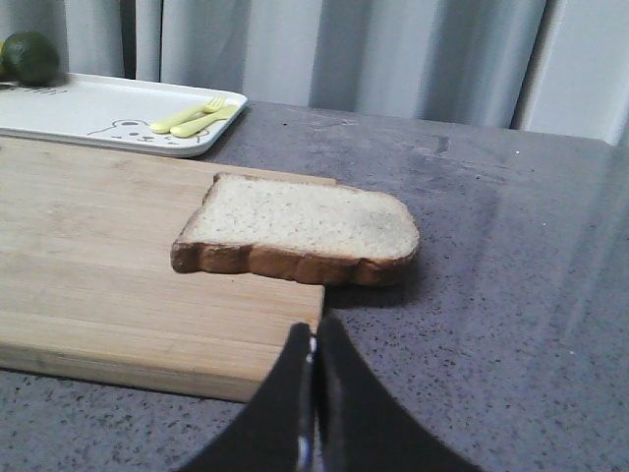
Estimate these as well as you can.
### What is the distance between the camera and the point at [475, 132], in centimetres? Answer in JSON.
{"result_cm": 68.4}

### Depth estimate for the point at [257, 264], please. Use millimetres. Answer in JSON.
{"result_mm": 265}

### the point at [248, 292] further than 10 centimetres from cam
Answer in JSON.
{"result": true}

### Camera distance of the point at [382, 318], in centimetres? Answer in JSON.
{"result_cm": 26.9}

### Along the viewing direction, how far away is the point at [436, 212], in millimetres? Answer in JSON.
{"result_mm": 411}

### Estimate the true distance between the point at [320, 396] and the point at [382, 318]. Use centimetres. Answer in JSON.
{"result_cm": 18.3}

